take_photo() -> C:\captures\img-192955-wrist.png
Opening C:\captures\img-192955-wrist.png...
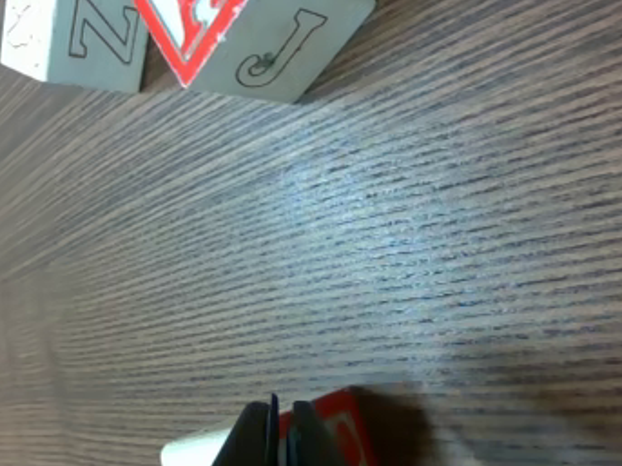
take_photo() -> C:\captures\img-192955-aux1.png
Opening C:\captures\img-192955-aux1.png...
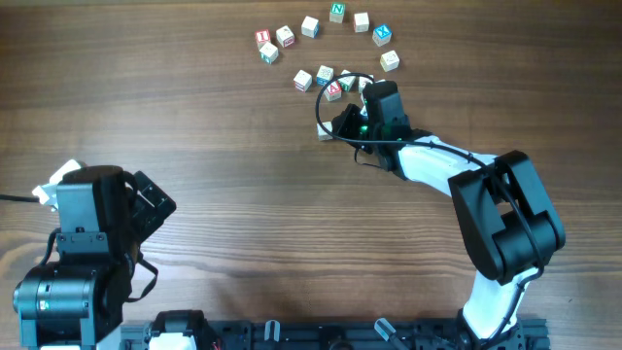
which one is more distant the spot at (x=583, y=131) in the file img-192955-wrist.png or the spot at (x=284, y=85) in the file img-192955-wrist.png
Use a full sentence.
Out of the spot at (x=583, y=131) in the file img-192955-wrist.png and the spot at (x=284, y=85) in the file img-192955-wrist.png, the one further from the camera is the spot at (x=284, y=85) in the file img-192955-wrist.png.
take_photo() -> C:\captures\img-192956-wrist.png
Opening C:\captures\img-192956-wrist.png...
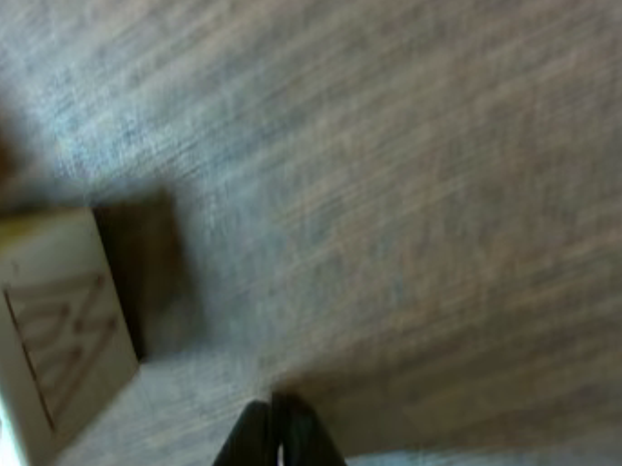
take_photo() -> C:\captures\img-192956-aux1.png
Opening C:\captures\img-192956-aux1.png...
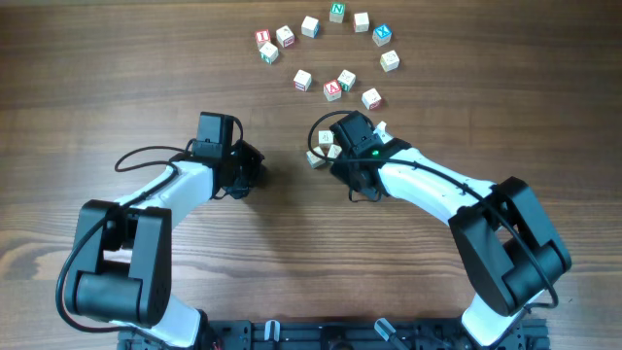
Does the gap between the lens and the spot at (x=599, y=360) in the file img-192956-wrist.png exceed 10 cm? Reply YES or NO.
NO
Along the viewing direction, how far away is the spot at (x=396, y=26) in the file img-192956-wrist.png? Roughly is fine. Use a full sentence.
The camera's distance to the spot at (x=396, y=26) in the file img-192956-wrist.png comes out to 8 cm.
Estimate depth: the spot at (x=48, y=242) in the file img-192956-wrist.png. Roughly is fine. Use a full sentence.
The camera's distance to the spot at (x=48, y=242) in the file img-192956-wrist.png comes out to 8 cm.
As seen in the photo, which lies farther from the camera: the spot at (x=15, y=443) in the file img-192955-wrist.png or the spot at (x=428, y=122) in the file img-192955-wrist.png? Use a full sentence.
Looking at the spot at (x=15, y=443) in the file img-192955-wrist.png and the spot at (x=428, y=122) in the file img-192955-wrist.png, the one further back is the spot at (x=15, y=443) in the file img-192955-wrist.png.
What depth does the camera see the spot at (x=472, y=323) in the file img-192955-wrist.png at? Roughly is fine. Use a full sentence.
From where the picture was taken, the spot at (x=472, y=323) in the file img-192955-wrist.png is about 11 cm away.
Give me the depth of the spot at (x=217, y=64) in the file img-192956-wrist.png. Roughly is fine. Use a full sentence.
Relative to the camera, the spot at (x=217, y=64) in the file img-192956-wrist.png sits at a depth of 8 cm.
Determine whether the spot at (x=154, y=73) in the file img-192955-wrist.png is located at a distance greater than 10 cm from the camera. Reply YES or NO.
YES
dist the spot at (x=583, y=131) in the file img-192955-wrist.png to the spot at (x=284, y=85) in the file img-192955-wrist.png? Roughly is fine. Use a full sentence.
The vector from the spot at (x=583, y=131) in the file img-192955-wrist.png to the spot at (x=284, y=85) in the file img-192955-wrist.png has a length of 6 cm.
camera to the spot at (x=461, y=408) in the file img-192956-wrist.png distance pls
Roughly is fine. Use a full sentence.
The camera depth at the spot at (x=461, y=408) in the file img-192956-wrist.png is 9 cm.
